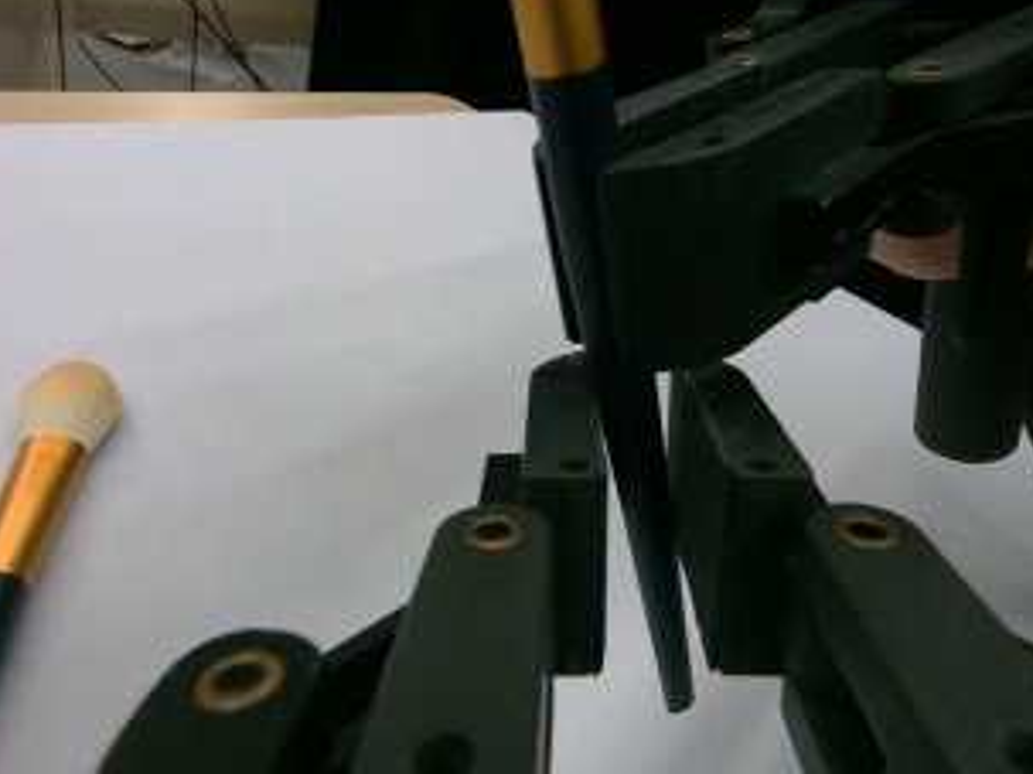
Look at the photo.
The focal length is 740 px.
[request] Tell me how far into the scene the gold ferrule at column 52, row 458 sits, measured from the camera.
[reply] 20cm
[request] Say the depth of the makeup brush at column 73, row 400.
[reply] 21cm
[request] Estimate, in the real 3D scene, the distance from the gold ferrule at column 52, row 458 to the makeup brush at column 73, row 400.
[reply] 2cm
